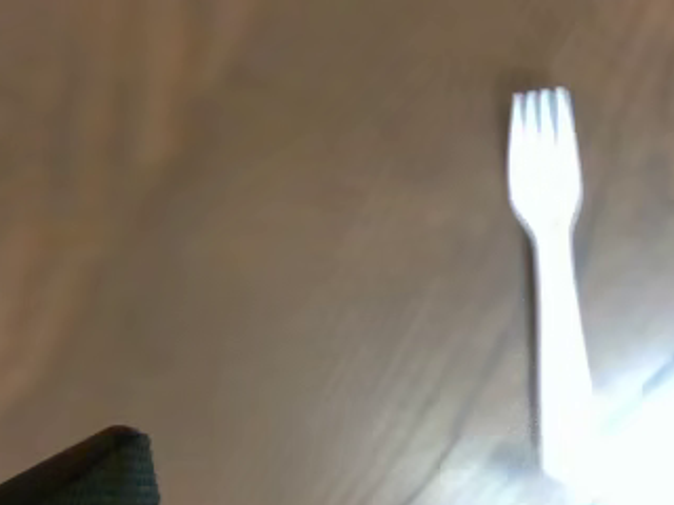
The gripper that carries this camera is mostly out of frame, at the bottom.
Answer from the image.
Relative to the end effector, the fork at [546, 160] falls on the right.
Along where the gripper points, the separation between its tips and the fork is one hundred eighty-six millimetres.
